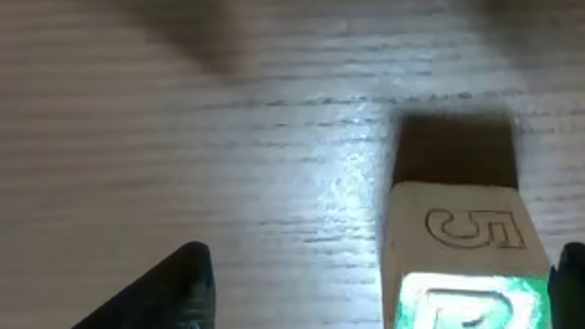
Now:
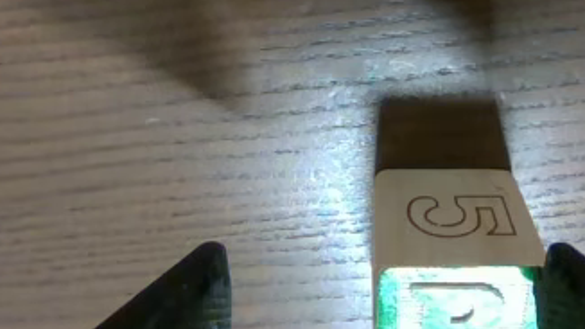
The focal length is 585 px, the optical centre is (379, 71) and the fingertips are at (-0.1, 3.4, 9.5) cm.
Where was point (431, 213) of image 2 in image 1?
[447, 224]
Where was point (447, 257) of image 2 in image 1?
[461, 266]
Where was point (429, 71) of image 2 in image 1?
[450, 93]
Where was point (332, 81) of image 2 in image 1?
[361, 97]
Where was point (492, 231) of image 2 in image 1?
[503, 244]
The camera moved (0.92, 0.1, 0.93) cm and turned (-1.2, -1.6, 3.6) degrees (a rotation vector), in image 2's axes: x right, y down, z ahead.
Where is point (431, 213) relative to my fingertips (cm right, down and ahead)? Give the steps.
Match in image 1: (447, 224)
Lens distortion: small
Without the rotation = (447, 224) rotated by (1.2, 1.6, -3.6) degrees = (472, 206)
Parallax in x = 472 - 431 = 41 px
Pixels from centre = 472 - 379 = 93 px
Depth = (focal length × move right - pixels from centre × move ahead) / parallax = (585 × 0.92 - 93 × 0.93) / 41 = (538.2 - 86.49) / 41 = 451.71 / 41 = 11.0 cm
Right of the camera = (x - centre x) × depth / focal length = (431 - 379) × 11.0 / 585 = 1.0 cm
Down from the camera = (y - centre y) × depth / focal length = (213 - 71) × 11.0 / 585 = 2.7 cm
Offset = (right, down, depth) - fingertips = (1.0, 2.7, 11.0) - (-0.1, 3.4, 9.5) = (1.1, -0.7, 1.5) cm
Between the fingers? no
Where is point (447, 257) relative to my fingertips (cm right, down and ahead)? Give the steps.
Match in image 1: (461, 266)
Lens distortion: small
Without the rotation = (461, 266) rotated by (1.2, 1.6, -3.6) degrees = (489, 247)
Parallax in x = 489 - 447 = 42 px
Pixels from centre = 489 - 379 = 110 px
Depth = (focal length × move right - pixels from centre × move ahead) / parallax = (585 × 0.92 - 110 × 0.93) / 42 = (538.2 - 102.3) / 42 = 435.9 / 42 = 10.4 cm
Right of the camera = (x - centre x) × depth / focal length = (447 - 379) × 10.4 / 585 = 1.2 cm
Down from the camera = (y - centre y) × depth / focal length = (257 - 71) × 10.4 / 585 = 3.3 cm
Offset = (right, down, depth) - fingertips = (1.2, 3.3, 10.4) - (-0.1, 3.4, 9.5) = (1.3, -0.1, 0.9) cm
Between the fingers? maybe
